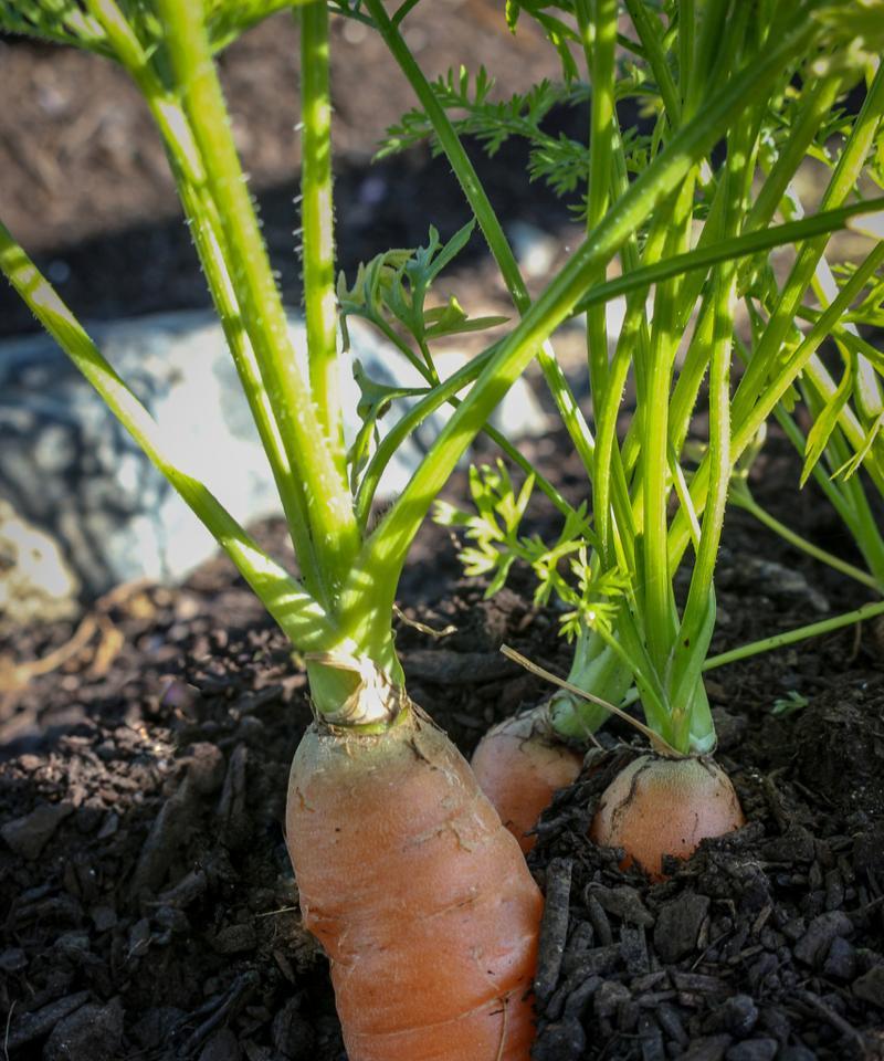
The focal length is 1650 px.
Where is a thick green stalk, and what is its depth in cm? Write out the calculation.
Pixel: (559, 310)
Endpoints: (347, 610), (802, 22)
Size in pixels = √((802 − 347)² + (610 − 22)²) = 743 px
Real size ≈ 12.4 cm
Distance from the camera = focal length × real size ÷ size in pixels = 1650 × 12.4 ÷ 743 = 27.5 cm
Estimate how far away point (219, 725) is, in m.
0.418
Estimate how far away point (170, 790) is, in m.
0.396
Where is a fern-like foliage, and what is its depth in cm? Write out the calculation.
Pixel: (516, 122)
Endpoints: (403, 115), (651, 144)
Size in pixels = √((651 − 403)² + (144 − 115)²) = 250 px
Real size ≈ 5.2 cm
Distance from the camera = focal length × real size ÷ size in pixels = 1650 × 5.2 ÷ 250 = 34.3 cm
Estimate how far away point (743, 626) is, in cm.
42.4
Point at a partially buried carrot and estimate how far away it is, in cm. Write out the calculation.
Pixel: (665, 810)
Endpoints: (589, 833), (733, 788)
Size in pixels = √((733 − 589)² + (833 − 788)²) = 151 px
Real size ≈ 3.0 cm
Distance from the camera = focal length × real size ÷ size in pixels = 1650 × 3.0 ÷ 151 = 32.8 cm
